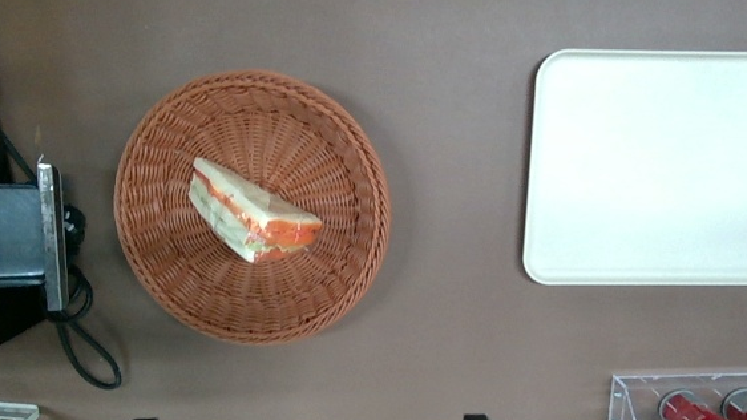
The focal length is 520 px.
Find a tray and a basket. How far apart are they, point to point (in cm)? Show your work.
Tray: at (669, 170), depth ≈ 59.6 cm
Basket: at (323, 150), depth ≈ 57.4 cm
Difference across the image ≈ 39.9 cm
Depth difference = 59.6 - 57.4 = 2.2 cm
Total distance = sqrt(difference across the image^2 + depth difference^2) = sqrt(39.9^2 + 2.2^2) = 40.0 cm
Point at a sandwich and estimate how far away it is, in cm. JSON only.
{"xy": [250, 210], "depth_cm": 48.6}
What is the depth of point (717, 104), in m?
0.578
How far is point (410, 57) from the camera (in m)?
0.566
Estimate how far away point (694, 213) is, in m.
0.609
